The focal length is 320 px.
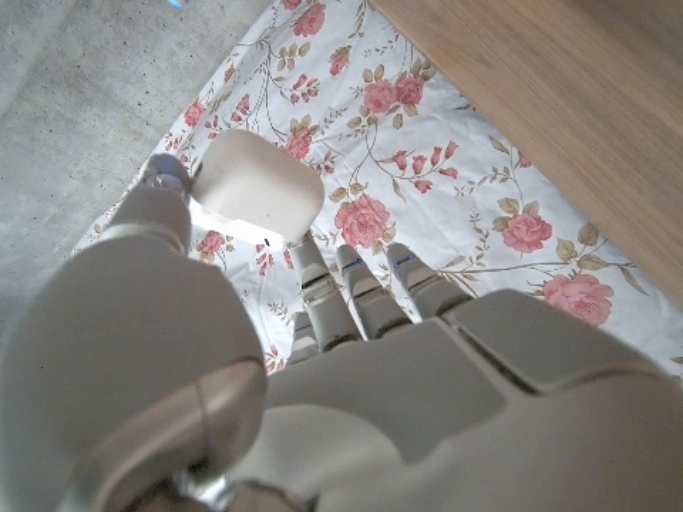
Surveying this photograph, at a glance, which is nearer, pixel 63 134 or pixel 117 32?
pixel 117 32

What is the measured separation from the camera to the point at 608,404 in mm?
54

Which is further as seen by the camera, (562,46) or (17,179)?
(17,179)

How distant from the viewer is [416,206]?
0.482 meters

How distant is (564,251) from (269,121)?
50.9 cm

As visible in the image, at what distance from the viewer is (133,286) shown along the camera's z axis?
49 millimetres

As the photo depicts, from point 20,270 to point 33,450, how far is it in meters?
1.285

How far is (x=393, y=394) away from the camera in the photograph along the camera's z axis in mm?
63

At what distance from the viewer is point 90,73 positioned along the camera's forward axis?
62.9cm

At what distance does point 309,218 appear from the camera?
5.45 inches

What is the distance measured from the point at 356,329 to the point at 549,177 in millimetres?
389

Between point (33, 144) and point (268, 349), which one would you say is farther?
point (33, 144)

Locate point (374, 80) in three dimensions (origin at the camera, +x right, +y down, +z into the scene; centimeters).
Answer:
(5.2, -27.1, 54.7)

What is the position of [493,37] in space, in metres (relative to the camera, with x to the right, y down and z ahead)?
(0.145, -0.197, 0.336)

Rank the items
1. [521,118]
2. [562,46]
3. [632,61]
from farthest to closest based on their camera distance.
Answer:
[521,118]
[562,46]
[632,61]

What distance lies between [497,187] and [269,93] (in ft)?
1.430

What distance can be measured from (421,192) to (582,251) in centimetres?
19.5

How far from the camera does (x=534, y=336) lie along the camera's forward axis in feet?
0.224

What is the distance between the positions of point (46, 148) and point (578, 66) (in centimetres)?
98.1

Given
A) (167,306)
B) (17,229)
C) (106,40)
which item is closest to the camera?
(167,306)

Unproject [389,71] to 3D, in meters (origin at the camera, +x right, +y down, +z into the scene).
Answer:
(0.074, -0.277, 0.538)

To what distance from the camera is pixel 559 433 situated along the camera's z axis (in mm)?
52

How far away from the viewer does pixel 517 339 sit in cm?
6.9
